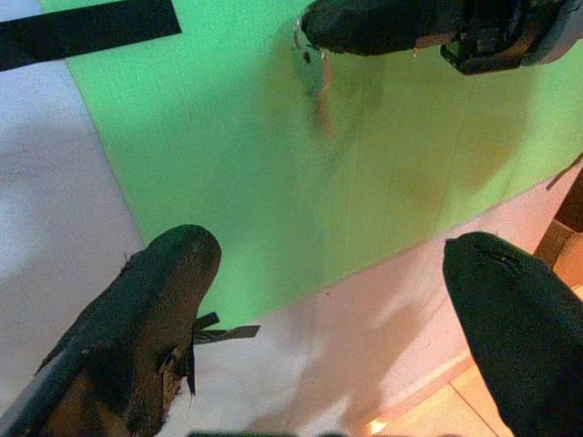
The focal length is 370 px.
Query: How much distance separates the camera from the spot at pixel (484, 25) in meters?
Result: Roughly 0.149 m
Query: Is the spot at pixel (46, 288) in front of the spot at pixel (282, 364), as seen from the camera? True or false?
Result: True
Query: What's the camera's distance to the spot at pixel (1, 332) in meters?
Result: Roughly 0.223 m
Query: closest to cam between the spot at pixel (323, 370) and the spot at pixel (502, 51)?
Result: The spot at pixel (502, 51)
